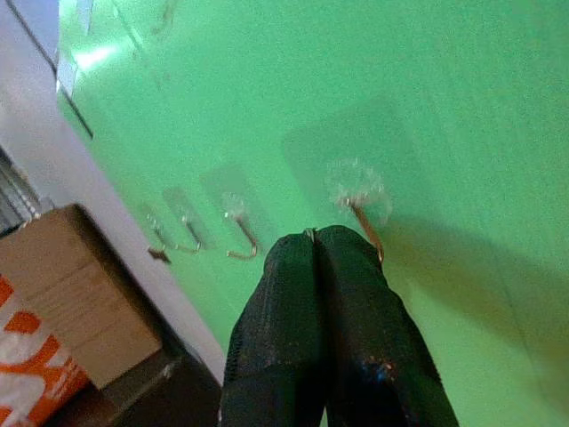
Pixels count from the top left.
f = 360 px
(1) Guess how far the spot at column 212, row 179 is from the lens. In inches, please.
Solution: 7.5
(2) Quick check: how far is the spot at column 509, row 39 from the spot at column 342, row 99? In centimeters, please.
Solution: 4.2
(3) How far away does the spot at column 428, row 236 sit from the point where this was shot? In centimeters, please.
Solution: 10.2
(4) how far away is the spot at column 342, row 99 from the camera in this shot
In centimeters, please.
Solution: 9.9
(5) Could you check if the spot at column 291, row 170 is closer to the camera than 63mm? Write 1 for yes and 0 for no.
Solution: 0
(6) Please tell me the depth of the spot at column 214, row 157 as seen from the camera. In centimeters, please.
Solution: 17.6
